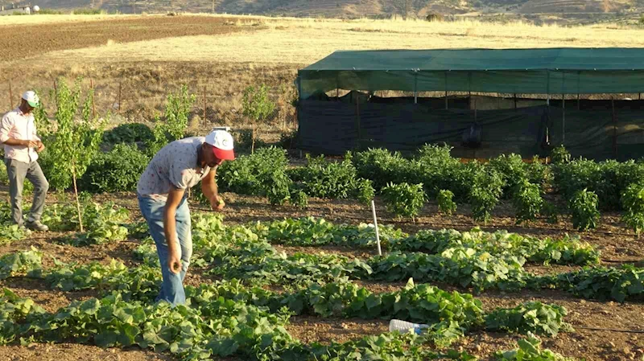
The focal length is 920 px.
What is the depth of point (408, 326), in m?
7.289
